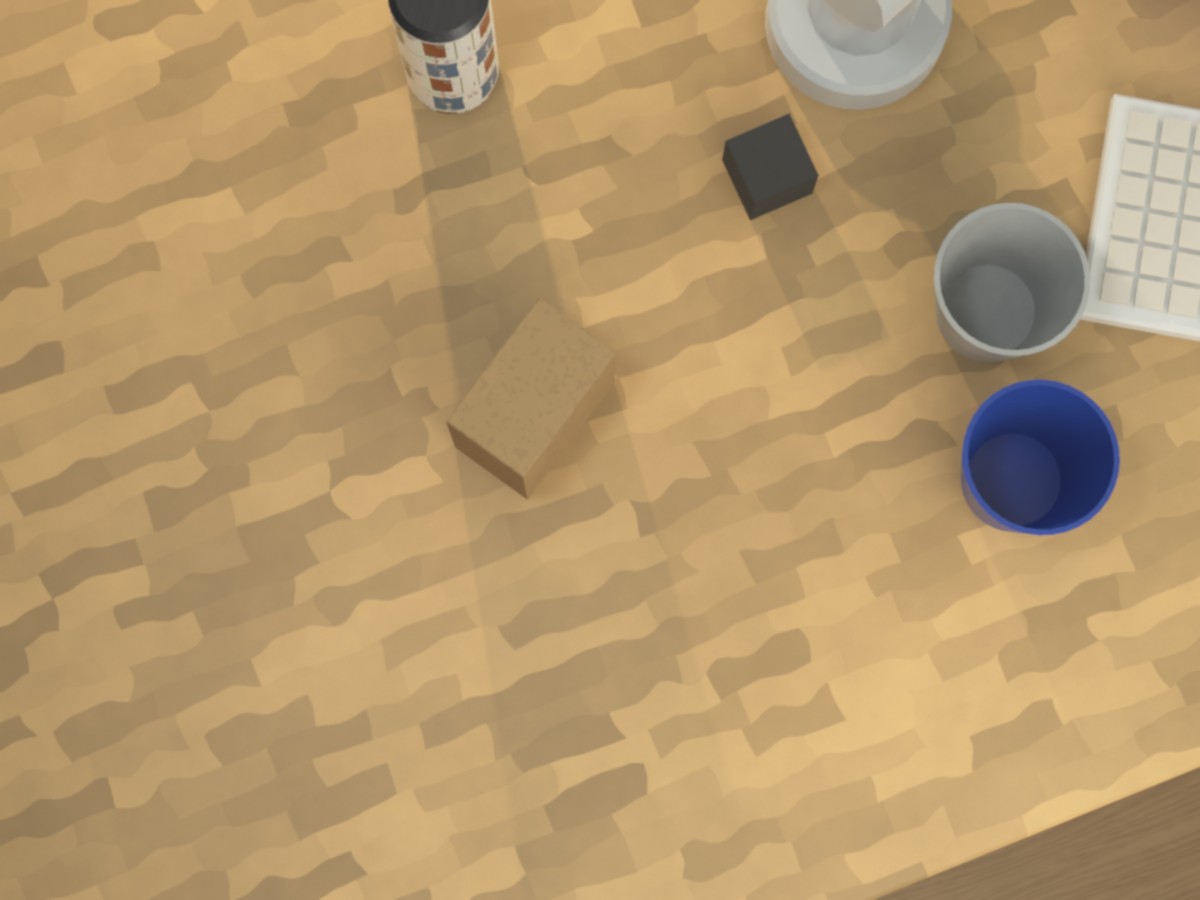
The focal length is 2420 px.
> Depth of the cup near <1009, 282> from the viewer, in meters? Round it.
about 1.4 m
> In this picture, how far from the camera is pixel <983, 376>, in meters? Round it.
about 1.4 m
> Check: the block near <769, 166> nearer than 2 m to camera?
yes
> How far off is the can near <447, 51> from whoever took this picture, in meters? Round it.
about 1.3 m
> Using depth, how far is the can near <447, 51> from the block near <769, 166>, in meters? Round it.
about 0.2 m
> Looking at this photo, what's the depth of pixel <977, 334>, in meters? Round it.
about 1.4 m
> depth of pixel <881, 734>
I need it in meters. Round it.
about 1.3 m
